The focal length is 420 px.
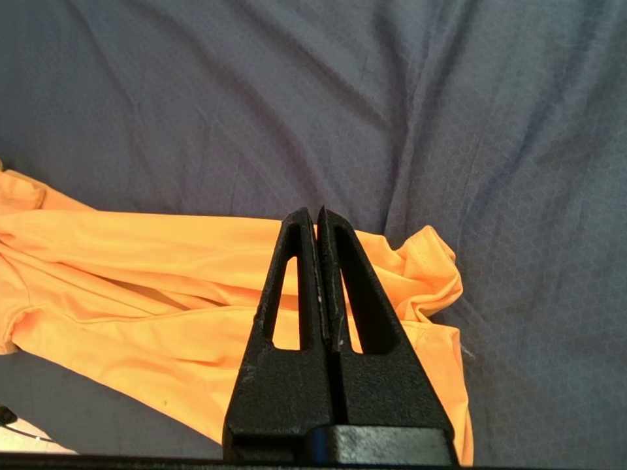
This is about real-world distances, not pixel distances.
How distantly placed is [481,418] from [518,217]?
0.472ft

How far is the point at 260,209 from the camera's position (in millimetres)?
376

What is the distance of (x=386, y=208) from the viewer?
1.151 feet

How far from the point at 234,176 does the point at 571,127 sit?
269 mm

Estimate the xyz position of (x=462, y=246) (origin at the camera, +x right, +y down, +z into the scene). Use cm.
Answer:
(10.9, 0.8, 32.6)

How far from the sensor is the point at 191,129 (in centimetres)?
41.2

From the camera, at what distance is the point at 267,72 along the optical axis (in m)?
0.396

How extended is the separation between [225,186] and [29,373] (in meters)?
0.275

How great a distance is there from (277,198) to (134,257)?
0.457 feet

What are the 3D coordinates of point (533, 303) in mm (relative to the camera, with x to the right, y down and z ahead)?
(154, 48, 312)

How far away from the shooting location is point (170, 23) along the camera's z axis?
425 millimetres

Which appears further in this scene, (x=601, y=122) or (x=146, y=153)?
(x=146, y=153)

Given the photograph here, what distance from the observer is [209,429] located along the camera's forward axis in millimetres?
338

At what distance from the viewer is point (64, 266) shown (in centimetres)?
38.7

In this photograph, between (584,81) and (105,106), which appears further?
(105,106)

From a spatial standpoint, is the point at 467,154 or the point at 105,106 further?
the point at 105,106

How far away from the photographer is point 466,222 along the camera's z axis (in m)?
0.329

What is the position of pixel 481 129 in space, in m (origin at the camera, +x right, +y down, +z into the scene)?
(0.127, -0.081, 0.338)

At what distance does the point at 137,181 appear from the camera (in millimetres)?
415

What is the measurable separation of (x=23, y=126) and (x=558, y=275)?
0.540 metres

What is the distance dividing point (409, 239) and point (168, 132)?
0.860 ft
